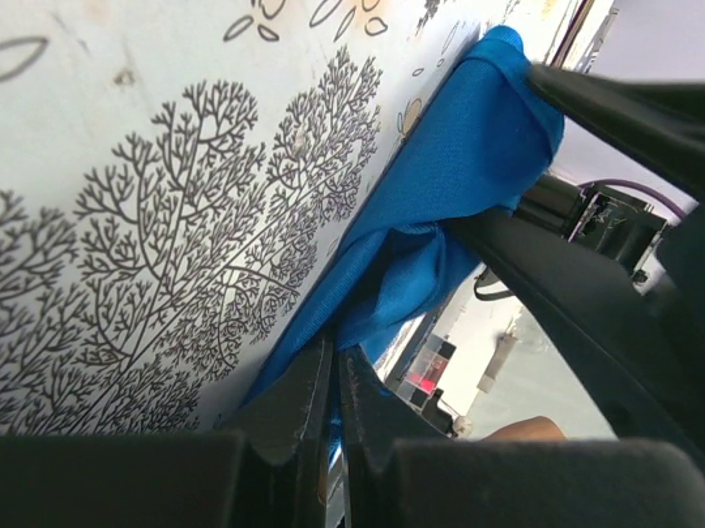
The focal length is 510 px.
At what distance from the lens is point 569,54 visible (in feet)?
1.389

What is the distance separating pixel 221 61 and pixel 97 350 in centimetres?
4.0

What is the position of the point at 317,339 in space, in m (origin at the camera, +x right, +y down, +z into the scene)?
(-0.009, 0.020, 0.132)

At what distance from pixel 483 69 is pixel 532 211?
15.68 inches

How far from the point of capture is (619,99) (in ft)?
0.443

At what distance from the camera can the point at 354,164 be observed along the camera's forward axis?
11.7 centimetres

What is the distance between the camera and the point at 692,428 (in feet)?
0.435

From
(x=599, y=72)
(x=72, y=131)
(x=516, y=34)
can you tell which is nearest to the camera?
(x=72, y=131)

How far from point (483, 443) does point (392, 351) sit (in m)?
0.300

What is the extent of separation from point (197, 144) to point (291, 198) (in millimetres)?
33

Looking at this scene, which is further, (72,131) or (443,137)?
(443,137)

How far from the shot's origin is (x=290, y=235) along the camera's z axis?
0.104m

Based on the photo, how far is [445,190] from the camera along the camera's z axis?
0.450 feet

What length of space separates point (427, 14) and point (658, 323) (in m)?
0.125

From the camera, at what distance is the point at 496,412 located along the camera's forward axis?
8.484ft

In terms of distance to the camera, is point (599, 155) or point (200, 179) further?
point (599, 155)

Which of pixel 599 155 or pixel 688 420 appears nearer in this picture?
pixel 688 420

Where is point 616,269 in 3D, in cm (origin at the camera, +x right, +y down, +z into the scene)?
(9.2, 0.2, 17.9)

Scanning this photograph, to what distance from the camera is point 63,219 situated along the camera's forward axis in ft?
0.170

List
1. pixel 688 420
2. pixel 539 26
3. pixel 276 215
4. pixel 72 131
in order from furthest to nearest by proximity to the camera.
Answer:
pixel 539 26
pixel 688 420
pixel 276 215
pixel 72 131

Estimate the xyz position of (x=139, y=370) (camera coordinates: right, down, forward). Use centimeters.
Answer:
(-3.3, 1.6, 7.7)

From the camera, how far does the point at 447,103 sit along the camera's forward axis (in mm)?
142

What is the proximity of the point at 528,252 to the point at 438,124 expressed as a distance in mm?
50
